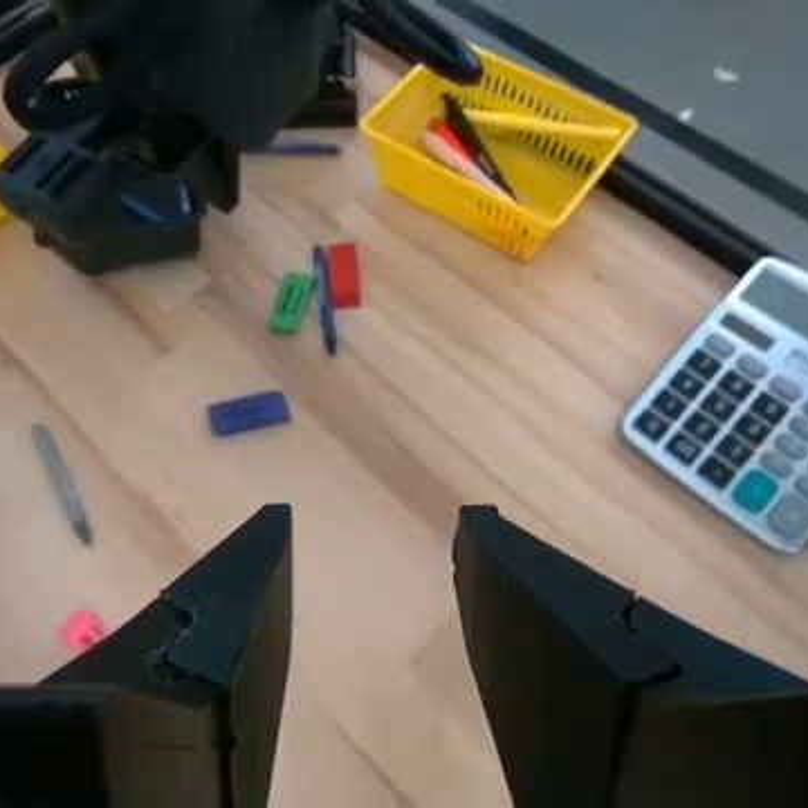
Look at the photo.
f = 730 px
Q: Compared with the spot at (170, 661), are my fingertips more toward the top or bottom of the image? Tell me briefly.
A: The fingertips are nearer the top of the image than the spot at (170, 661).
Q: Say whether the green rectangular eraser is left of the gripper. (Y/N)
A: Y
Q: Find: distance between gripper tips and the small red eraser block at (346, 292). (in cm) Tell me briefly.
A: Roughly 39.8 centimetres.
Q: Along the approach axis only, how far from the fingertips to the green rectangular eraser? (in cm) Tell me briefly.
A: Close to 39.9 centimetres.
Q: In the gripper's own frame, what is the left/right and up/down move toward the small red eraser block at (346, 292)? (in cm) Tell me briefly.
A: You'd move 1.2 centimetres right and 4.5 centimetres down.
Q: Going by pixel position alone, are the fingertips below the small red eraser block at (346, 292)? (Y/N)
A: Y.
